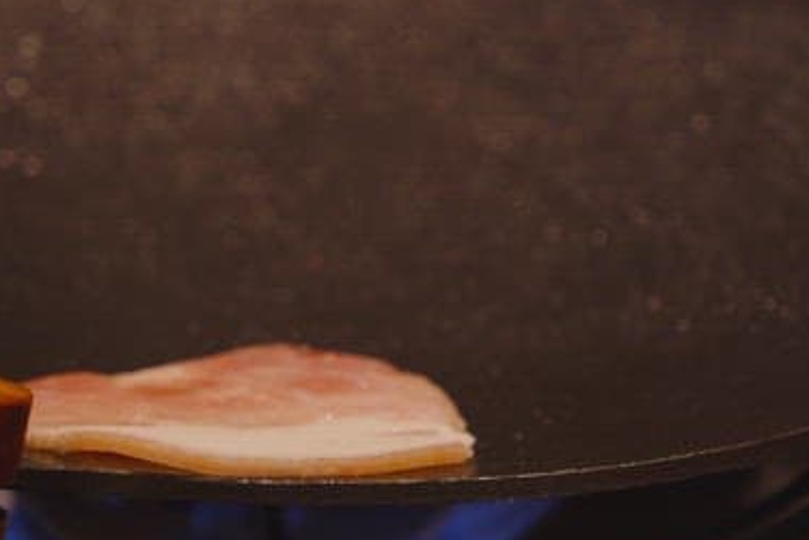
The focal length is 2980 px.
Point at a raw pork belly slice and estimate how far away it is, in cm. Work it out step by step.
Position in the image: (253, 413)
Edges: (33, 409), (464, 426)
Span in the image = √((464 − 33)² + (426 − 409)²) = 431 px
True span ≈ 8.5 cm
Distance from the camera = focal length × true span ÷ span in the image = 2980 × 8.5 ÷ 431 = 58.8 cm
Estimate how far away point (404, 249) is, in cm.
77.0
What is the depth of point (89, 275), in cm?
75.0
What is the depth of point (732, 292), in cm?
72.4
